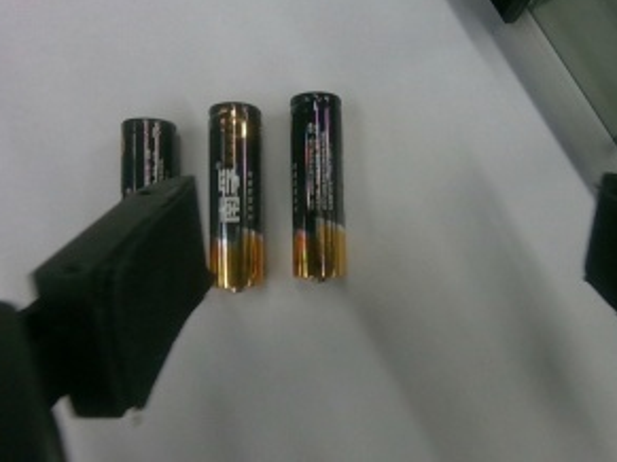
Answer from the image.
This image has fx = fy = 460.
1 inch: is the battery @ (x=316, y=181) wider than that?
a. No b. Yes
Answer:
a
